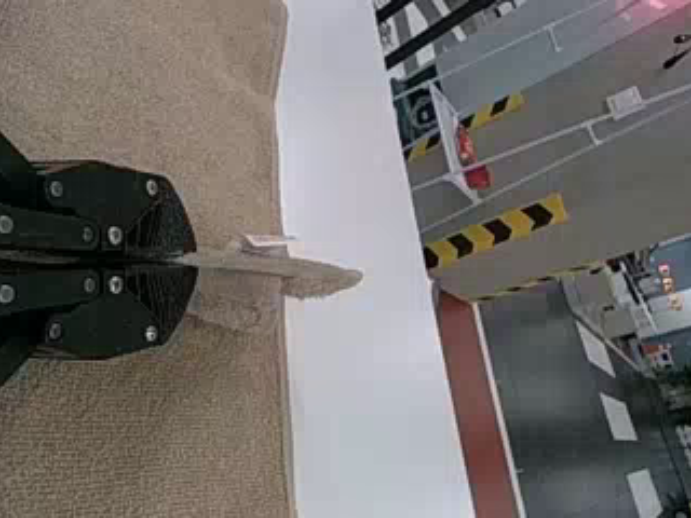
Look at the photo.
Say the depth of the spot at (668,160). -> 1.79m
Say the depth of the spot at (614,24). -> 2.03m
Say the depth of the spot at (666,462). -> 7.81m
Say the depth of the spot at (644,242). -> 2.39m
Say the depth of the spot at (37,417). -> 0.17m
